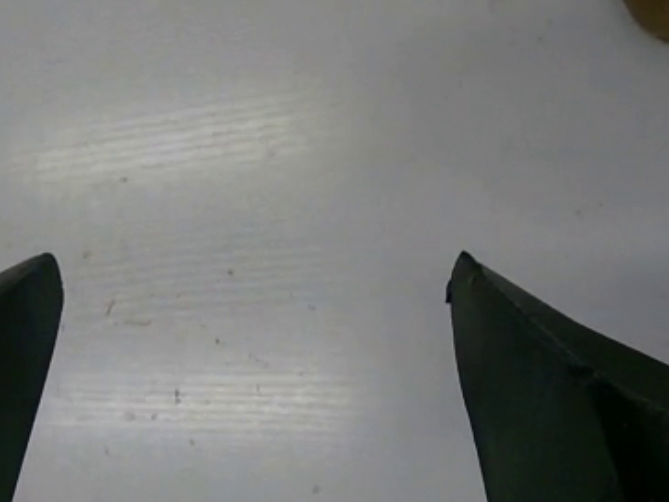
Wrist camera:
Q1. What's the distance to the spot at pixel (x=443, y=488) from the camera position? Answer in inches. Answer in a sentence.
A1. The spot at pixel (x=443, y=488) lies at roughly 12.4 inches from the camera.

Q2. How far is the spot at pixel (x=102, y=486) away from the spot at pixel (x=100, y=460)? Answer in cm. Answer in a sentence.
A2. A string stretched from the spot at pixel (x=102, y=486) to the spot at pixel (x=100, y=460) would measure 1.2 centimeters.

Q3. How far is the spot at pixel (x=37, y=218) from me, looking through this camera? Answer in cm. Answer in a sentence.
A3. In this image, the depth of the spot at pixel (x=37, y=218) is roughly 34.1 centimeters.

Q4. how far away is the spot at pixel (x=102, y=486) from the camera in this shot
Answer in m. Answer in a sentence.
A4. The spot at pixel (x=102, y=486) appears at a camera distance of 0.347 meters.

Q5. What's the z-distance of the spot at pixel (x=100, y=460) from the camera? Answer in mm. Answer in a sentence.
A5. Relative to the camera, the spot at pixel (x=100, y=460) sits at a depth of 346 millimeters.

